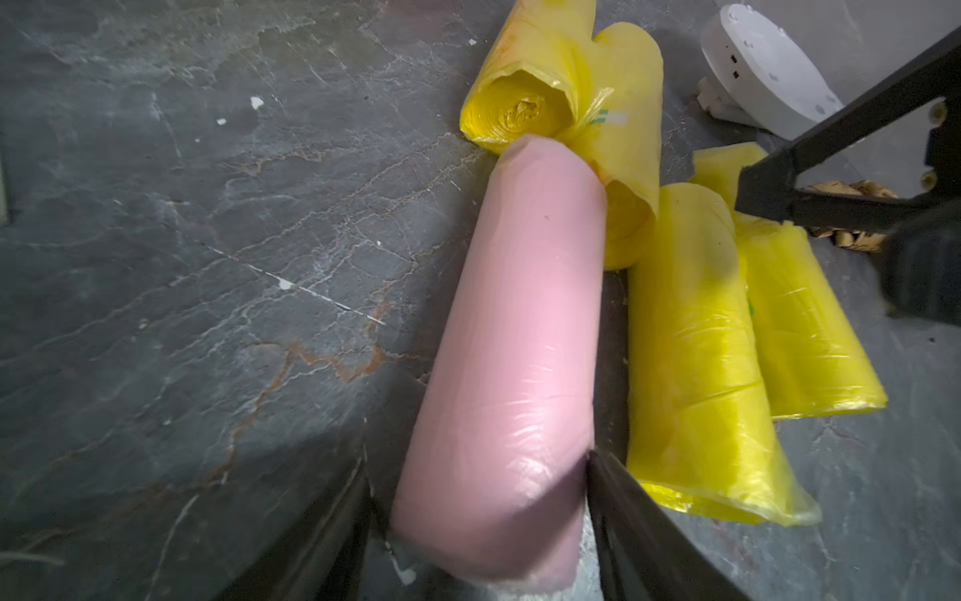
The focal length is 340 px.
Find: distance between gripper tips and the outermost pink roll near <488, 502>. (in m)
My estimate: 0.016 metres.

Is the yellow roll near <705, 456> left or right of the gripper, and by how much, in m?
Best guess: 0.071 metres to the right.

Tell me whether the jaws would still fall short of the yellow roll near <705, 456> once pushed 0.02 metres along their axis. (yes/no)
no

